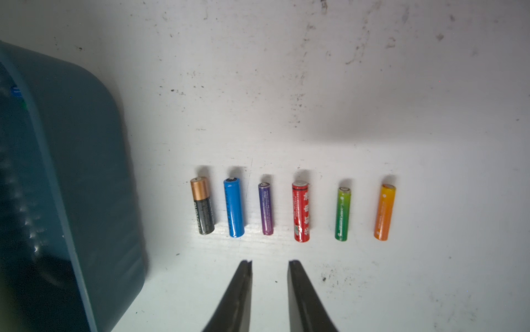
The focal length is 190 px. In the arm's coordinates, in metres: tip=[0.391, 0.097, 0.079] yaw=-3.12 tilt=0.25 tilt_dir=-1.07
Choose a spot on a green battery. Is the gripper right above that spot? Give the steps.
Green battery: at (345, 192)
Spot straight below the gripper: (275, 205)
Error right in the picture ≈ 0.055 m
Error up in the picture ≈ 0.017 m
Picture right, in the arm's axes = (cos(yaw), sin(yaw)) = (cos(-3.12), sin(-3.12)) = (-1.000, -0.022)
Picture up, in the arm's axes = (-sin(yaw), cos(yaw)) = (0.022, -1.000)
Move = error right * picture right + error up * picture up = 0.055 * (-1.000, -0.022) + 0.017 * (0.022, -1.000) = (-0.055, -0.018) m
Goal = tip + move = (0.391, 0.097) + (-0.055, -0.018) = (0.336, 0.079) m
Distance to move = sqrt((-0.055)^2 + (-0.018)^2) = 0.058 m
Lined up (within 0.02 m)? 0.058 >= 0.02, so no
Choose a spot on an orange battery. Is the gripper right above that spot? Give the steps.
Orange battery: at (387, 195)
Spot straight below the gripper: (275, 205)
Error right in the picture ≈ 0.086 m
Error up in the picture ≈ 0.016 m
Picture right, in the arm's axes = (cos(yaw), sin(yaw)) = (cos(-3.12), sin(-3.12)) = (-1.000, -0.022)
Picture up, in the arm's axes = (-sin(yaw), cos(yaw)) = (0.022, -1.000)
Move = error right * picture right + error up * picture up = 0.086 * (-1.000, -0.022) + 0.016 * (0.022, -1.000) = (-0.086, -0.018) m
Goal = tip + move = (0.391, 0.097) + (-0.086, -0.018) = (0.305, 0.079) m
Distance to move = sqrt((-0.086)^2 + (-0.018)^2) = 0.088 m
Lined up (within 0.02 m)? 0.088 >= 0.02, so no
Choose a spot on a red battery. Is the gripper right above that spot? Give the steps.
Red battery: at (301, 194)
Spot straight below the gripper: (275, 205)
Error right in the picture ≈ 0.020 m
Error up in the picture ≈ 0.016 m
Picture right, in the arm's axes = (cos(yaw), sin(yaw)) = (cos(-3.12), sin(-3.12)) = (-1.000, -0.022)
Picture up, in the arm's axes = (-sin(yaw), cos(yaw)) = (0.022, -1.000)
Move = error right * picture right + error up * picture up = 0.020 * (-1.000, -0.022) + 0.016 * (0.022, -1.000) = (-0.020, -0.016) m
Goal = tip + move = (0.391, 0.097) + (-0.020, -0.016) = (0.371, 0.081) m
Distance to move = sqrt((-0.020)^2 + (-0.016)^2) = 0.026 m
Lined up (within 0.02 m)? 0.026 >= 0.02, so no
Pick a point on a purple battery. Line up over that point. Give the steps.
Purple battery: at (264, 187)
Spot straight below the gripper: (275, 205)
Error right in the picture ≈ -0.010 m
Error up in the picture ≈ 0.018 m
Picture right, in the arm's axes = (cos(yaw), sin(yaw)) = (cos(-3.12), sin(-3.12)) = (-1.000, -0.022)
Picture up, in the arm's axes = (-sin(yaw), cos(yaw)) = (0.022, -1.000)
Move = error right * picture right + error up * picture up = -0.010 * (-1.000, -0.022) + 0.018 * (0.022, -1.000) = (0.010, -0.018) m
Goal = tip + move = (0.391, 0.097) + (0.010, -0.018) = (0.401, 0.079) m
Distance to move = sqrt(0.010^2 + (-0.018)^2) = 0.021 m
Already lined up (within 0.02 m)? 0.021 >= 0.02, so no
